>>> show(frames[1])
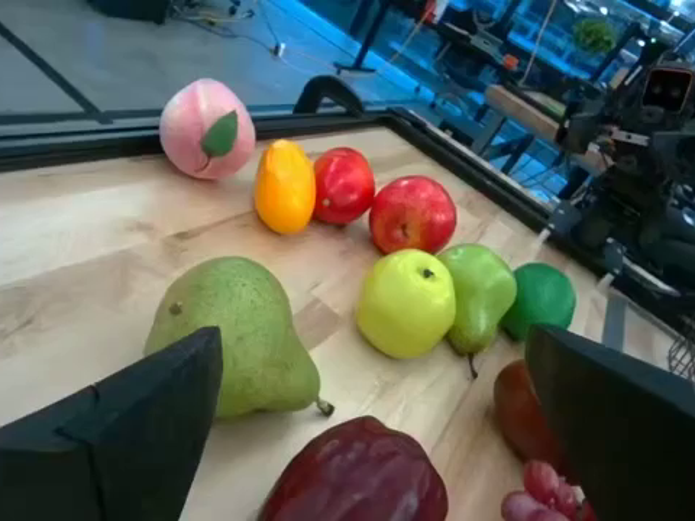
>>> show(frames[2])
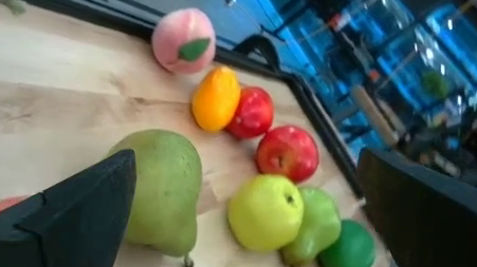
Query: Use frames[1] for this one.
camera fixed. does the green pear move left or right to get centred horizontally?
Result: left
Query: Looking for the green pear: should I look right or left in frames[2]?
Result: left
